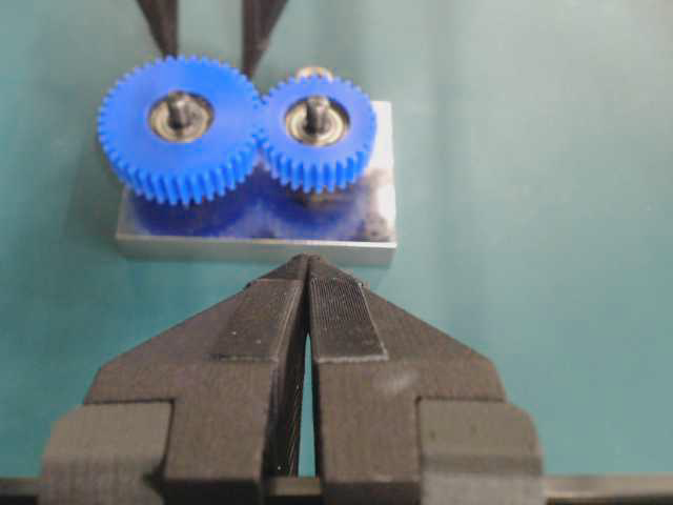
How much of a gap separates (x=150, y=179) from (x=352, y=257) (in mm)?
114

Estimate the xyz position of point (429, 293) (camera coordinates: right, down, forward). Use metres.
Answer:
(0.057, 0.024, 0.361)

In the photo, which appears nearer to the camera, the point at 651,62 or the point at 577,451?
the point at 577,451

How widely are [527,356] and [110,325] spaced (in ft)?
0.708

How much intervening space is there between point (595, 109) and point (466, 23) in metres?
0.108

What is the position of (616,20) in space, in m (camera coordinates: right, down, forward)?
(0.207, -0.161, 0.470)

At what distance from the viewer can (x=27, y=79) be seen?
1.413ft

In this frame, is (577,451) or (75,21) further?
(75,21)

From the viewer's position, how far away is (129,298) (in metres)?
0.355

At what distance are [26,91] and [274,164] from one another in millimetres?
201

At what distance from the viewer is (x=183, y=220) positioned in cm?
35.7

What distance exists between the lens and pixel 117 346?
342mm

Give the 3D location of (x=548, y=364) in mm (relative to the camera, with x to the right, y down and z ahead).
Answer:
(115, 60, 342)

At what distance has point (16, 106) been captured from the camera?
0.419m

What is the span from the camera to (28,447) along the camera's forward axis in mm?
316

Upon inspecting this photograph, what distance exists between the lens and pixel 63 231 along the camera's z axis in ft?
1.229

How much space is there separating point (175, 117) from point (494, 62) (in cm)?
23.0

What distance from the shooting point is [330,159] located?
0.323 meters

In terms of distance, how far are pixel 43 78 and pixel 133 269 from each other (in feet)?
0.522

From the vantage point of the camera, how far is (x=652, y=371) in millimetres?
341
